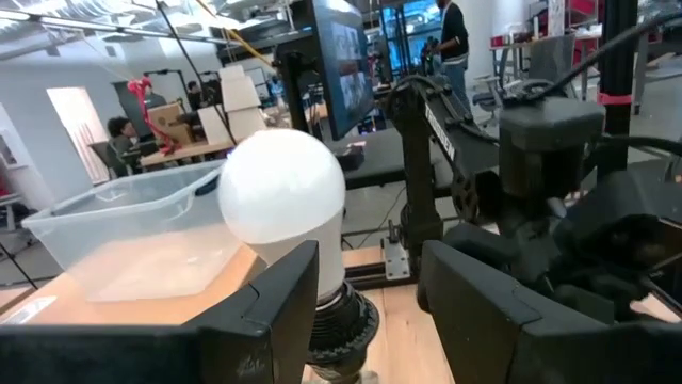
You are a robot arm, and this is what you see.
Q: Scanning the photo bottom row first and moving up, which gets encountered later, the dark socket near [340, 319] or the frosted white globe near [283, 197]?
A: the frosted white globe
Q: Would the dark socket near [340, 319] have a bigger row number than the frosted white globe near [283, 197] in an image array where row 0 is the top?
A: yes
